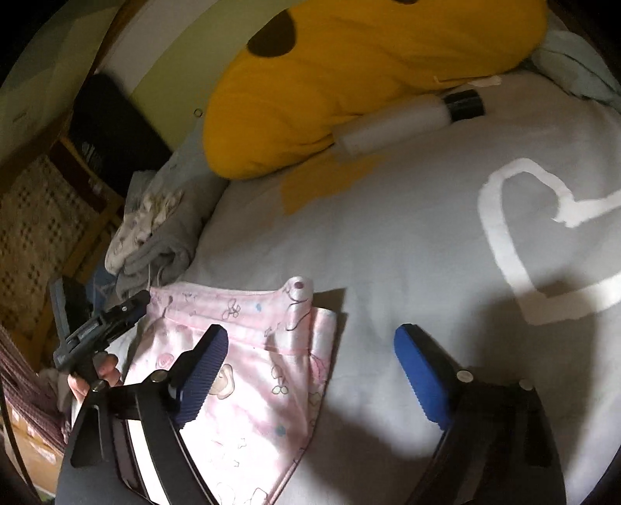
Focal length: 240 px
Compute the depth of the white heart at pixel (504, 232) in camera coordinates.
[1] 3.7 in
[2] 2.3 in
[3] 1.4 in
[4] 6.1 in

1

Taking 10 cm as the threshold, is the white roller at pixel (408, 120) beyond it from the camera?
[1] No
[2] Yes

2

